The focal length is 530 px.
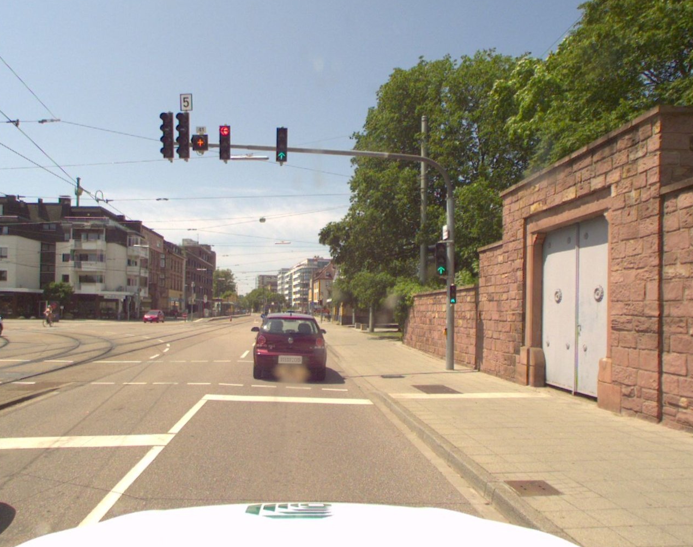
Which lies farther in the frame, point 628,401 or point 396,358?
point 396,358

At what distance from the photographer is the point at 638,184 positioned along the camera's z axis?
24.6ft

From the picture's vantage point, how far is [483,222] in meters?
18.9

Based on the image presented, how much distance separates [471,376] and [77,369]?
380 inches

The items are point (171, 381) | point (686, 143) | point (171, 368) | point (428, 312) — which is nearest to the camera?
point (686, 143)

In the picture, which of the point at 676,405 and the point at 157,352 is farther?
the point at 157,352

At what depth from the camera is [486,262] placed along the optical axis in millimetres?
12925

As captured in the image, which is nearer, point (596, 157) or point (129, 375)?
point (596, 157)

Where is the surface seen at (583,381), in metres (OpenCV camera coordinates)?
(3.79, 1.77, 9.13)

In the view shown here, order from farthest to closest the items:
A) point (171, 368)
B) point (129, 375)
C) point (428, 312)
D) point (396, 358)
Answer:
point (428, 312) → point (396, 358) → point (171, 368) → point (129, 375)

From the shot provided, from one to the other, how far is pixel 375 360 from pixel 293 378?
4.90 m

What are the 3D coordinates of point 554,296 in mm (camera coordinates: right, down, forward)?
(3677, 442, 10142)

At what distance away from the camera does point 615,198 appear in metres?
7.92

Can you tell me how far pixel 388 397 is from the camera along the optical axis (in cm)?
884

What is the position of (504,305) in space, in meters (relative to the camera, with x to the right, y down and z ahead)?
(3.24, 0.69, 11.65)

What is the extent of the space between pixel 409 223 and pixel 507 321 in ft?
48.3

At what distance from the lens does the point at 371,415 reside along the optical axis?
7.74m

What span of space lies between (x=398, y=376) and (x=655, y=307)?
625 centimetres

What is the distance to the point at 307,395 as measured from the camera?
9.52 metres

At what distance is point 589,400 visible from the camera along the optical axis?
8867mm

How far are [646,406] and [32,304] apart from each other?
72.2 m

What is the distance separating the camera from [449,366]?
13.4 meters

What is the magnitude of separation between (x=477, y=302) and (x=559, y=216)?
166 inches
